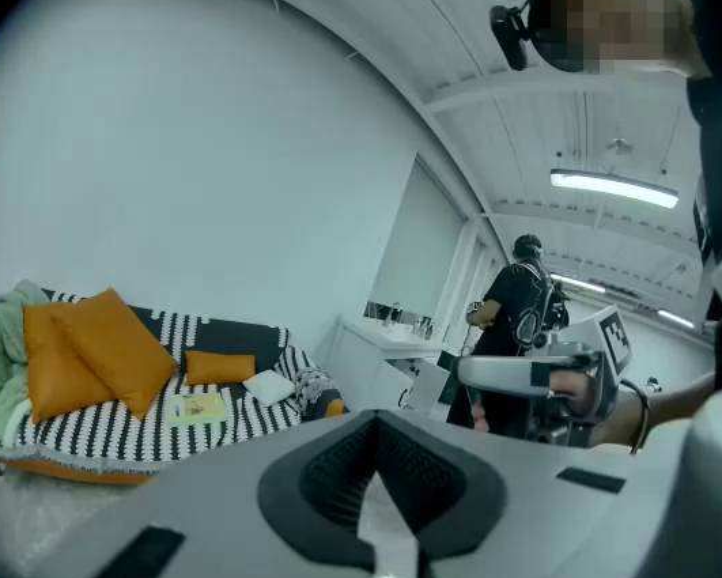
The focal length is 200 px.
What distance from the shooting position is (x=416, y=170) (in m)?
2.146

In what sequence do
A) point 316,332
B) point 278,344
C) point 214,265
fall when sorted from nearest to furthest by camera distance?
point 214,265 → point 278,344 → point 316,332

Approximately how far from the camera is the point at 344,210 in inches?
58.77

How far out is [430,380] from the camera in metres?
1.573

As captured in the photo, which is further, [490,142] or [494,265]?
[494,265]

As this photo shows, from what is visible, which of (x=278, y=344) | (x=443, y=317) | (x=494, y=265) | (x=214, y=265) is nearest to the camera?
(x=214, y=265)

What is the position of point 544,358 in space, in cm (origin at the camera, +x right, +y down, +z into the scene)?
(13.8, 4.9, 11.4)

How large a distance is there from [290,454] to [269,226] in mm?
1327

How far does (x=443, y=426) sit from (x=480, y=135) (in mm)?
2685

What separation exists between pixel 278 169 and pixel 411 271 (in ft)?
5.743

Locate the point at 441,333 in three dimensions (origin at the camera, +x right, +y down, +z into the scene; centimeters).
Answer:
(119.8, 66.1, 286.8)

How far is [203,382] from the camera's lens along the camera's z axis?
83.6cm

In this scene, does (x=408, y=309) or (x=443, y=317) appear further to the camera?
(x=443, y=317)

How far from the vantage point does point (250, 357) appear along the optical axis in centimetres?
109.5

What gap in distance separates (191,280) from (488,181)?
3379mm

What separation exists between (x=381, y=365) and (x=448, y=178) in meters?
2.334

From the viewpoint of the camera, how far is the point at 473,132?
5.731ft

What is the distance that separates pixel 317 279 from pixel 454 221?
2.393 m

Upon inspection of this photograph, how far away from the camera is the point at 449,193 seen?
2.568m

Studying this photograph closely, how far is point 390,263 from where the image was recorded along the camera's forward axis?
2.155m

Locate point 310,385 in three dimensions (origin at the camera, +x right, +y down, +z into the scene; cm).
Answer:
(-25.9, 47.9, 95.0)

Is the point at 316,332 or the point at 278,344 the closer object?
the point at 278,344

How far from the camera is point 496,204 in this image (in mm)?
2750
